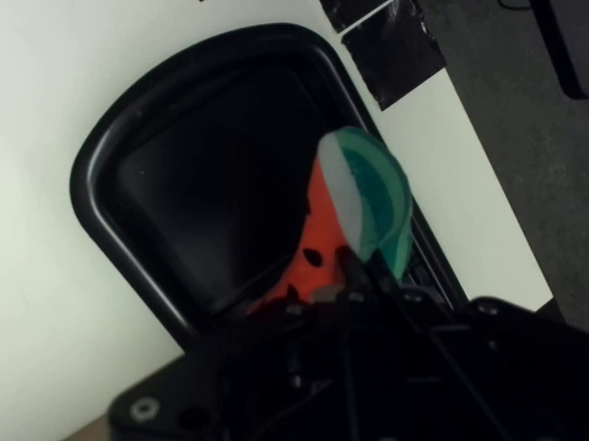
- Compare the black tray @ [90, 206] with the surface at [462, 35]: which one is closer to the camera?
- the black tray @ [90, 206]
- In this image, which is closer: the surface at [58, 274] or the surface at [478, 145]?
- the surface at [58, 274]
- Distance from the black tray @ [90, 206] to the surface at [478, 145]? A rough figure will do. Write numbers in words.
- twenty-three centimetres
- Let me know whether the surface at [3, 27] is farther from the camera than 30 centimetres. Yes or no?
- no
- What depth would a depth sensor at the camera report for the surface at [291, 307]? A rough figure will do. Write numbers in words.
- twelve centimetres
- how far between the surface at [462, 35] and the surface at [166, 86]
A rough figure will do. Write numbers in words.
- one hundred one centimetres
